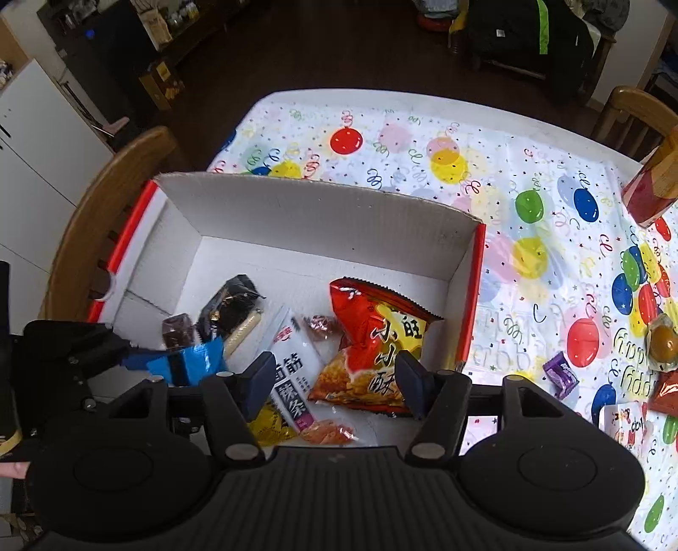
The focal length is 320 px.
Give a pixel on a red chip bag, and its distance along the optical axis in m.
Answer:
(372, 335), 0.208 m

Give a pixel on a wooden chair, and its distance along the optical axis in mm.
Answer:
(105, 204), 405 mm

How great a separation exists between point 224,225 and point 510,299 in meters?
0.292

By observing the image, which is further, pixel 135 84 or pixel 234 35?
pixel 234 35

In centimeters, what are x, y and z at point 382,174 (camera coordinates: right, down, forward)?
(5.4, -12.1, 34.0)

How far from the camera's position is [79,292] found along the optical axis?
374 mm

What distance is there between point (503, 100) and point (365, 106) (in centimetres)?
144.8

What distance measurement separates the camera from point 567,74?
3.440 feet

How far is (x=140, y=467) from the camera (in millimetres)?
44

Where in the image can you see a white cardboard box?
(318,211)

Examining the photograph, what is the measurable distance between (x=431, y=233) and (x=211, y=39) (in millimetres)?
3013

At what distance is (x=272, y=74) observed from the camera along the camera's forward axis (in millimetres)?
1624

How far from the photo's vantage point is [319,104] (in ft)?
1.312

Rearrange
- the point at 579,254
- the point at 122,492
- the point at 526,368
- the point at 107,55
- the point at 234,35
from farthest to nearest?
the point at 234,35 → the point at 107,55 → the point at 579,254 → the point at 526,368 → the point at 122,492

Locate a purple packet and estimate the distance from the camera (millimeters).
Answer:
(562,375), 234 millimeters

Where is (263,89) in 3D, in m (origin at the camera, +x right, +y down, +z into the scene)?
(-0.413, -1.119, 1.567)

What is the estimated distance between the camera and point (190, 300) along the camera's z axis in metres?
0.315

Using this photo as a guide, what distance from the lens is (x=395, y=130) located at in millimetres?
364

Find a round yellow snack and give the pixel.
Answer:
(662, 338)

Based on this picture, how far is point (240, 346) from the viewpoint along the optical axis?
291 mm

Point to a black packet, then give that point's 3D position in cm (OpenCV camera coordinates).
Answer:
(228, 309), at (-9.4, 2.4, 27.1)

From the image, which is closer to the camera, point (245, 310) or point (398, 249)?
point (398, 249)

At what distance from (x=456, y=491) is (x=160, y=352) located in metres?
0.231
